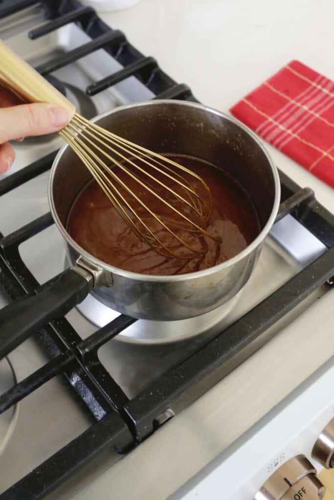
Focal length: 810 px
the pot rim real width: 16.5 cm
